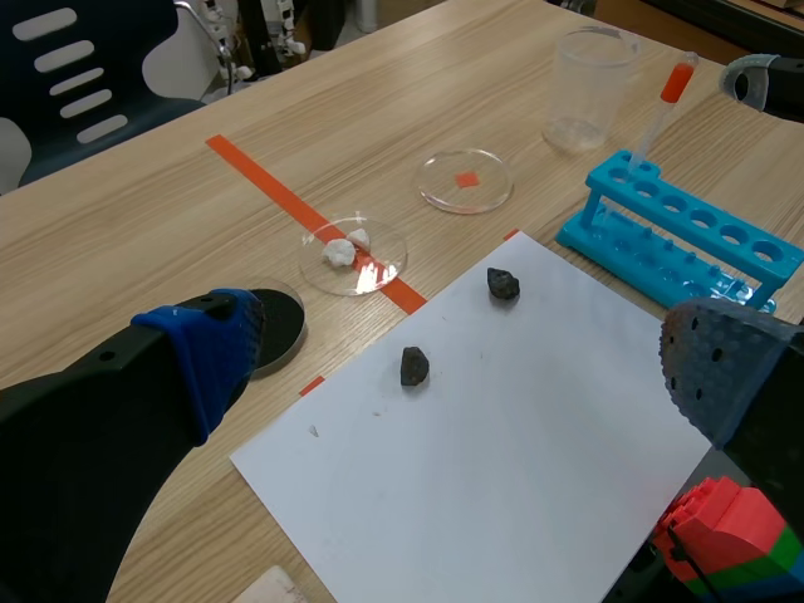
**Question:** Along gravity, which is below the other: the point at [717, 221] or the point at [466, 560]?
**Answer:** The point at [466, 560].

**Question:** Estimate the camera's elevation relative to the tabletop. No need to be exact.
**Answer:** 0.31 m.

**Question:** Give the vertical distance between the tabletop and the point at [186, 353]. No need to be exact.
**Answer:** 0.23 m.

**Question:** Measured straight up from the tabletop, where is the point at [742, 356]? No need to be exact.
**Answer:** 0.23 m.

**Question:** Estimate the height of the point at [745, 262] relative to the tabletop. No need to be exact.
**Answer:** 0.07 m.

